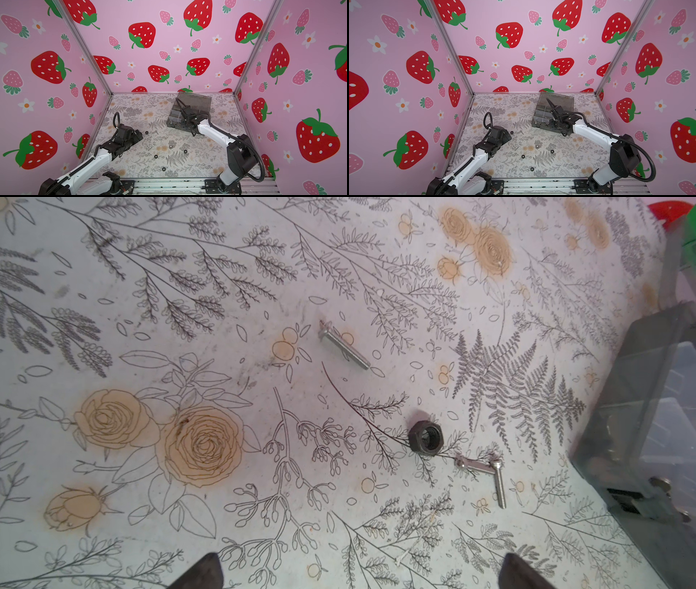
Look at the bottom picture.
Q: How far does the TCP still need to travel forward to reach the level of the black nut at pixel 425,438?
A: 4.0 in
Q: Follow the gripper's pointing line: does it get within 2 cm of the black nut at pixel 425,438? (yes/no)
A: no
